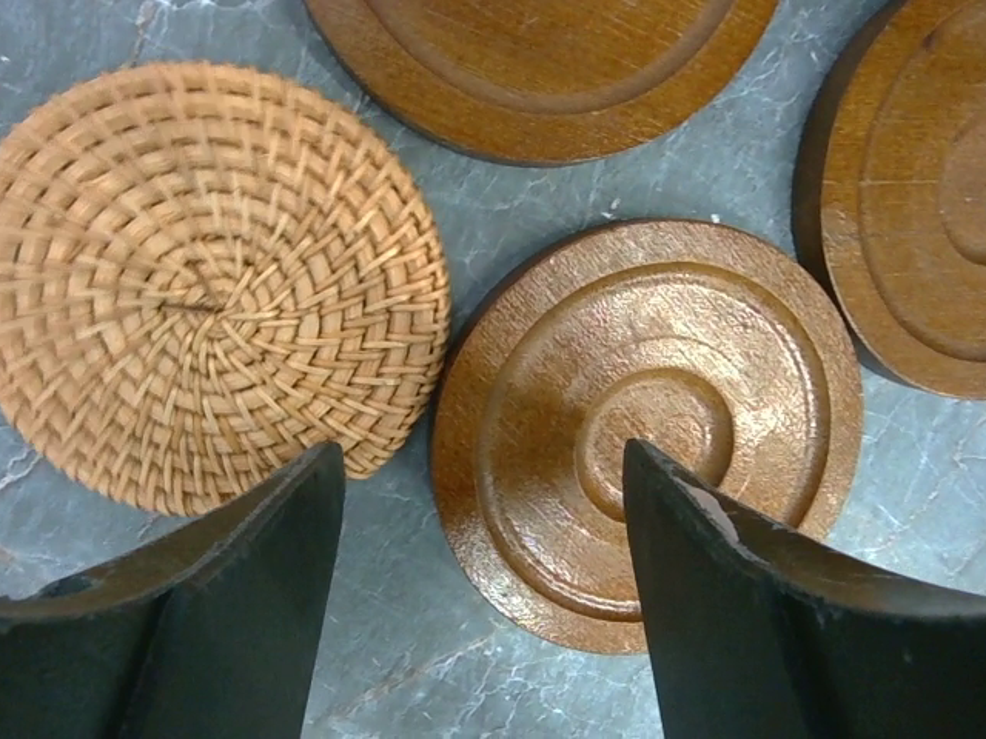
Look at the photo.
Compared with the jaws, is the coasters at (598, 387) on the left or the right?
right
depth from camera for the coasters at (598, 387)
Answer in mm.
158 millimetres
